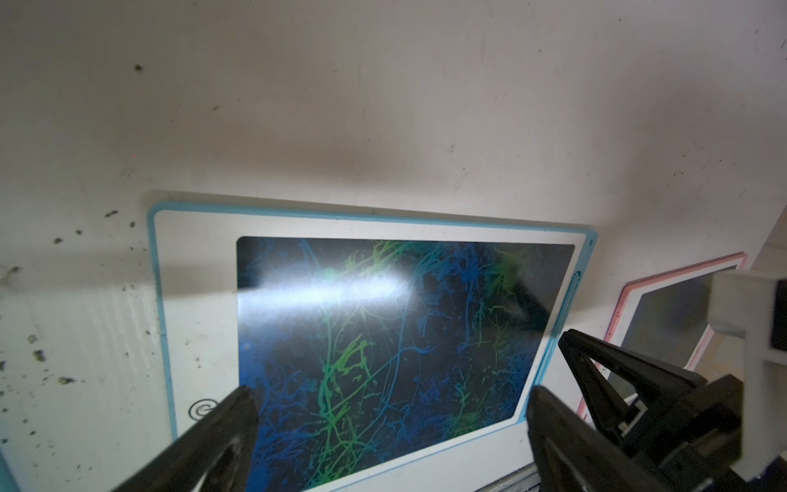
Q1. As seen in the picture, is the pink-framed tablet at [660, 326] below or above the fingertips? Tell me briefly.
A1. The pink-framed tablet at [660, 326] appears above the fingertips in the picture.

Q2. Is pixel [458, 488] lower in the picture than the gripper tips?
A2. Yes.

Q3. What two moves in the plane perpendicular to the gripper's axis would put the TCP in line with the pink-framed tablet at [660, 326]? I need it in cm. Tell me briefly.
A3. Move 34.2 centimetres right and 15.7 centimetres down.

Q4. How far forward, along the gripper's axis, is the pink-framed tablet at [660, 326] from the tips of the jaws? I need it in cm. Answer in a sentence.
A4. Depth-wise, along the approach, the pink-framed tablet at [660, 326] lies in front of the fingers by 20.6 centimetres.

